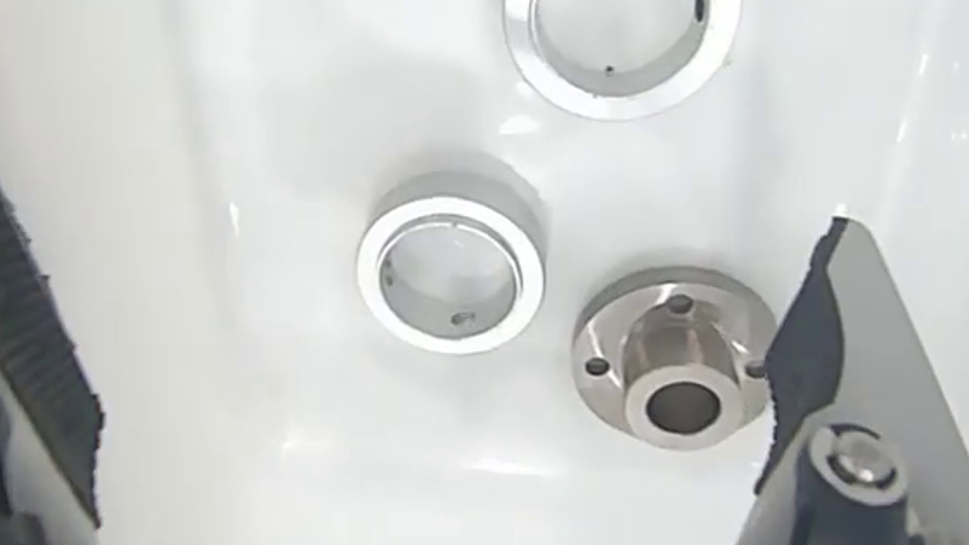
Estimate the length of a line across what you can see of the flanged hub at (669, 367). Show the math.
Physical size ≈ 4.7 cm
Opposite edges: (659, 447), (683, 269)
Size in pixels = √((683 - 659)² + (447 - 269)²) = 180 px
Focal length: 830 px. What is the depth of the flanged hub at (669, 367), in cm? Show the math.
Distance from the camera = focal length × physical size / size in pixels = 830 × 4.7 / 180 = 21.7 cm
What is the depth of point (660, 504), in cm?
26.0
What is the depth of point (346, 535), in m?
0.291
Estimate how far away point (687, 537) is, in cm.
26.5
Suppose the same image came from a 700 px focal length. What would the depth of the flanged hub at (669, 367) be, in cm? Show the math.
Distance from the camera = focal length × physical size / size in pixels = 700 × 4.7 / 180 = 18.3 cm
